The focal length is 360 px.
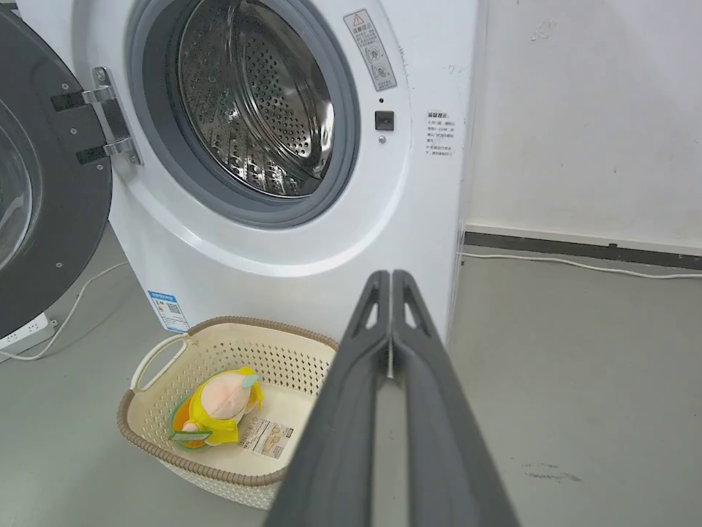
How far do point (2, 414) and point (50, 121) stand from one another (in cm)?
60.3

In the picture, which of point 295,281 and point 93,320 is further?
point 93,320

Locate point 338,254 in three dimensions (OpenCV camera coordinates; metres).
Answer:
(-0.018, -0.016, 0.564)

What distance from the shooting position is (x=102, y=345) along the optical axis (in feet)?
2.833

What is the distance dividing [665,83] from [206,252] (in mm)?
989

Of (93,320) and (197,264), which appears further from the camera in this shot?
(93,320)

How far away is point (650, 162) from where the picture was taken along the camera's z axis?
2.604 ft

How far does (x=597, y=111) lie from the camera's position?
78.2 centimetres

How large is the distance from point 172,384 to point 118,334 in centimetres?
37.7

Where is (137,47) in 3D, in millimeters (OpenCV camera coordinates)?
(-287, -291, 524)

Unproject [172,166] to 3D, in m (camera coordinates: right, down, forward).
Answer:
(-0.277, -0.152, 0.601)

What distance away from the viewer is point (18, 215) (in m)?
0.514

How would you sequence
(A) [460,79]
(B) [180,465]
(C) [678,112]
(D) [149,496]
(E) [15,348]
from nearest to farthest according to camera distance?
(A) [460,79] < (B) [180,465] < (D) [149,496] < (C) [678,112] < (E) [15,348]

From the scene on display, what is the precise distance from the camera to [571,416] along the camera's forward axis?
23.51 inches

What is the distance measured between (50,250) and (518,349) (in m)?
0.836

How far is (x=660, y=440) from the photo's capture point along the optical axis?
53.6cm

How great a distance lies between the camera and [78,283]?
108.4 cm

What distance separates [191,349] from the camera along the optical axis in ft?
2.114

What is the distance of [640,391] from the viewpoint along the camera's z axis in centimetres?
61.8

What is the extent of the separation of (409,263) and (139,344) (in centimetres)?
68.9

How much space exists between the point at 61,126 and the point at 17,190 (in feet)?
0.333

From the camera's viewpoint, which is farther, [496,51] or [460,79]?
[496,51]

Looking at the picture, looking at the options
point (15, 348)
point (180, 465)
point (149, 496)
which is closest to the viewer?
point (180, 465)
